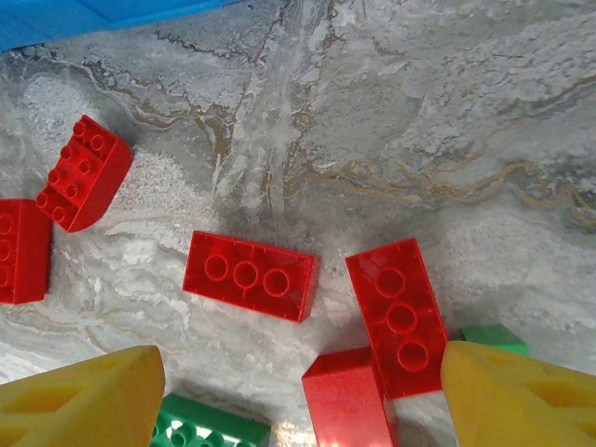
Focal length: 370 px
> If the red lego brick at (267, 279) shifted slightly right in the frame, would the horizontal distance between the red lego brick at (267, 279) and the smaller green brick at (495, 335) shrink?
Yes
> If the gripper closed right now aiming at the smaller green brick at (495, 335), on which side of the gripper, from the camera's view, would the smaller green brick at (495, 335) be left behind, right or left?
Right
